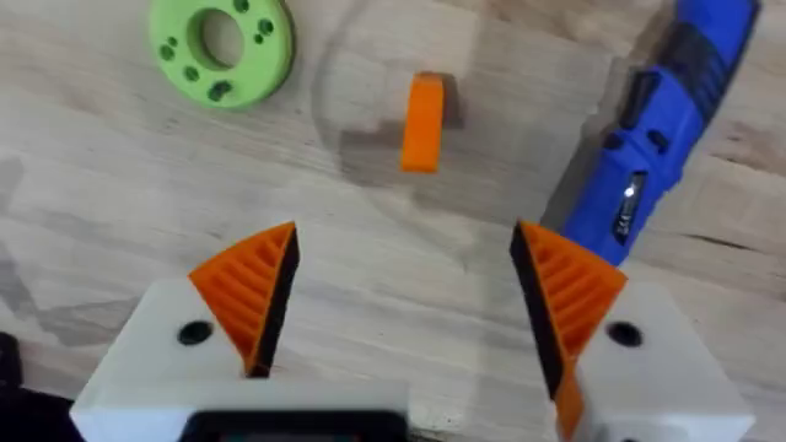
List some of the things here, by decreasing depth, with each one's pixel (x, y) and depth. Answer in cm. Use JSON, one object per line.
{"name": "green ring disc", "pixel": [267, 28], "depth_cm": 28.7}
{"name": "blue power tool", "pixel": [671, 103], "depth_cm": 26.7}
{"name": "orange rectangular block", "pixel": [421, 146], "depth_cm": 24.3}

